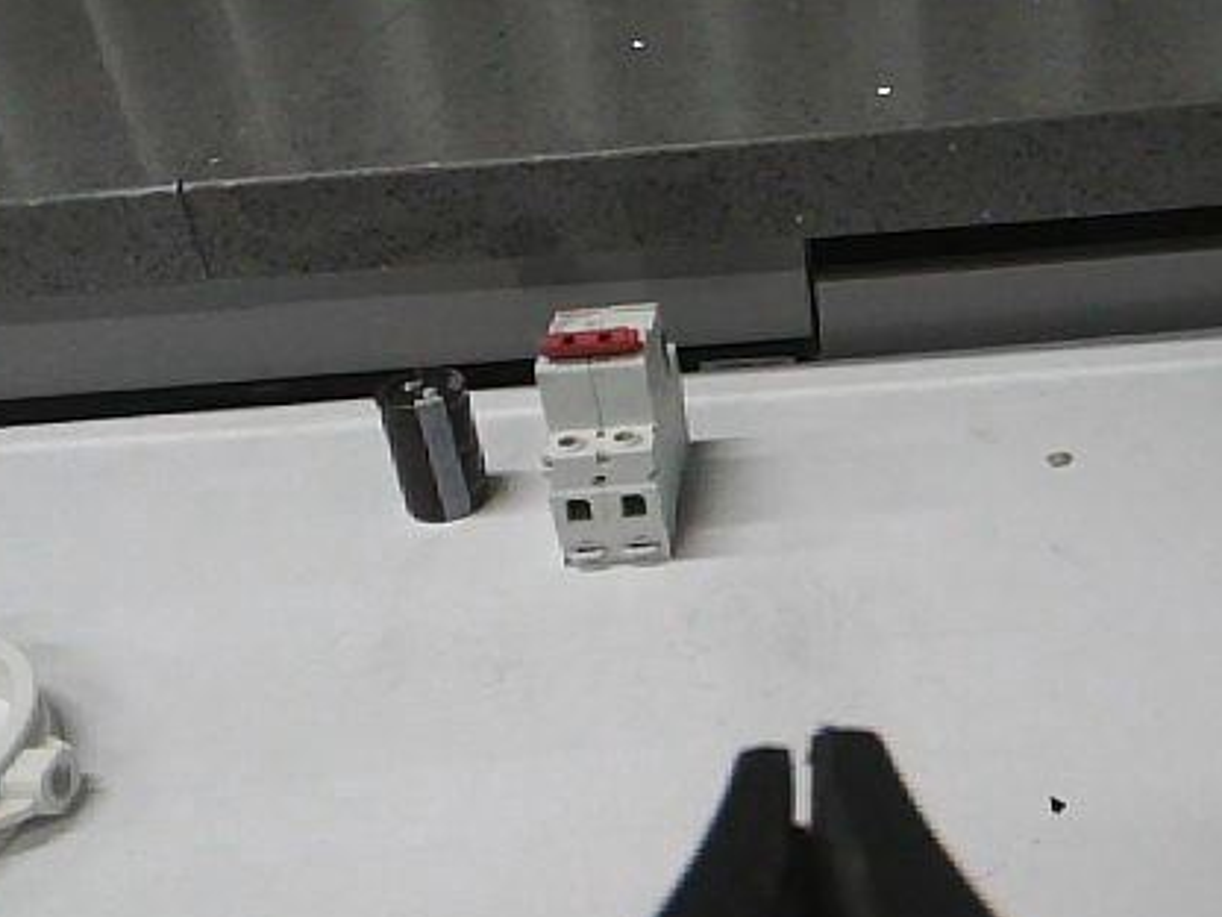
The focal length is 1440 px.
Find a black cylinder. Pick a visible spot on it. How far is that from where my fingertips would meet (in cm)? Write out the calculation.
Where the fingertips would meet: at (832, 853), depth ≈ 11.7 cm
Black cylinder: at (424, 404), depth ≈ 48.1 cm
Ahead = object depth − fingertip depth = 48.1 − 11.7 = 36.4 cm
Right of the fingertips ≈ -12.6 cm
Down from the fingertips ≈ -4.9 cm
Straight-line distance = √(ahead² + right² + down²) = √(36.4² + (-12.6)² + (-4.9)²) = 38.8 cm
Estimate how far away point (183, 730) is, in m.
0.415
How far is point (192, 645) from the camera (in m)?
0.451
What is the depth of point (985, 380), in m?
0.554
